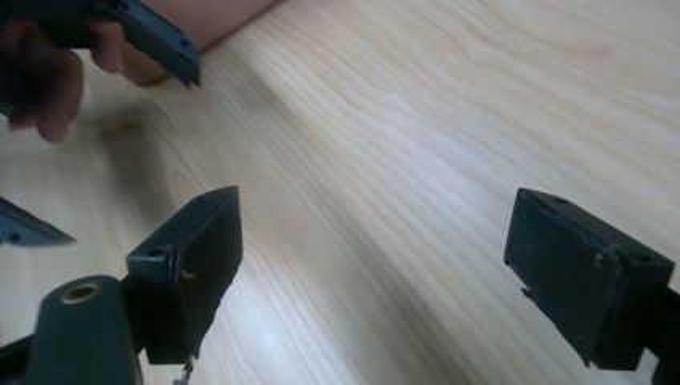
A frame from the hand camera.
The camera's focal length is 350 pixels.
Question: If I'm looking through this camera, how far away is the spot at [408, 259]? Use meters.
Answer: 0.157m.

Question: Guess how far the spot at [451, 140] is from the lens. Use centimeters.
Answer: 18.0cm.

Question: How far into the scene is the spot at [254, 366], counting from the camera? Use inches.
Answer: 5.9in.

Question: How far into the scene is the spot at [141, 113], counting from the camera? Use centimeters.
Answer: 25.0cm.

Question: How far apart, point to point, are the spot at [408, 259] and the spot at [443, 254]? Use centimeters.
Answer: 1.6cm.

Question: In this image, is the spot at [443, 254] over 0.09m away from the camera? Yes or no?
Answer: Yes.

